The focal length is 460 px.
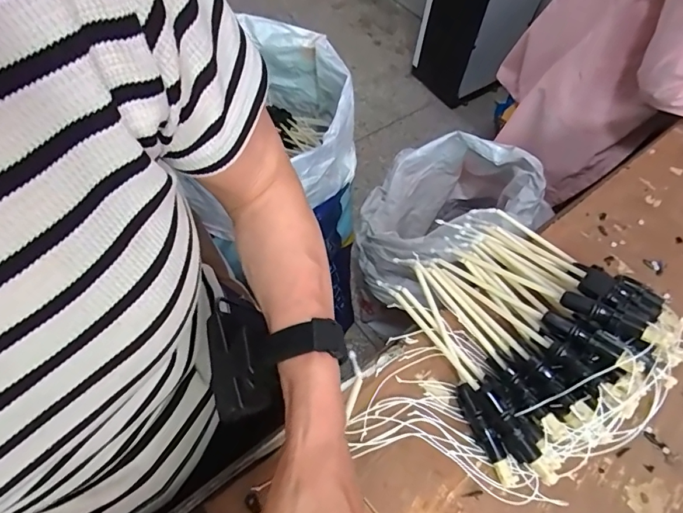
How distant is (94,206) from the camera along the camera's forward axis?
19.0cm

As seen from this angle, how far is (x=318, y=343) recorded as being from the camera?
0.970 ft

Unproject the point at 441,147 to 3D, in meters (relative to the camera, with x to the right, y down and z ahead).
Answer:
(0.175, -0.190, 0.805)

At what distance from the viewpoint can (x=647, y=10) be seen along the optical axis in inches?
25.62

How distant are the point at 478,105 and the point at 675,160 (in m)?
1.092

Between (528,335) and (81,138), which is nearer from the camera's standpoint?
(81,138)

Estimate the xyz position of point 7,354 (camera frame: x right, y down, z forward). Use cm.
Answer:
(-13.4, 3.9, 18.5)

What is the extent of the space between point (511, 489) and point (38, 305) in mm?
375

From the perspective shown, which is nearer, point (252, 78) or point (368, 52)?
point (252, 78)

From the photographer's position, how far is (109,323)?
8.44 inches

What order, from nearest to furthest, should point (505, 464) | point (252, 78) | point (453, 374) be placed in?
point (252, 78) < point (505, 464) < point (453, 374)

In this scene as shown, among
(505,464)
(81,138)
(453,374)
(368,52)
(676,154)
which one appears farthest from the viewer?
(368,52)

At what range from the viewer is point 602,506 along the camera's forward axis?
0.388 meters

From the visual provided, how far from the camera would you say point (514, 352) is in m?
0.423

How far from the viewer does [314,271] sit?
1.074 feet

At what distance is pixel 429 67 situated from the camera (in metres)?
1.636

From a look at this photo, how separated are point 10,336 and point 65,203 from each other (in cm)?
5.7

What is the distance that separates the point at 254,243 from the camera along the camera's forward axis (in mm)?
334

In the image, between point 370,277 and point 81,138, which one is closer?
point 81,138

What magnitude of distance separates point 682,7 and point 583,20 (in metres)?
0.213

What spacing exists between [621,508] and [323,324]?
31.1cm

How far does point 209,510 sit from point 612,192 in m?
0.563

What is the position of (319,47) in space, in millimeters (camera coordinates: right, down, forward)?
(-36, -347, 765)
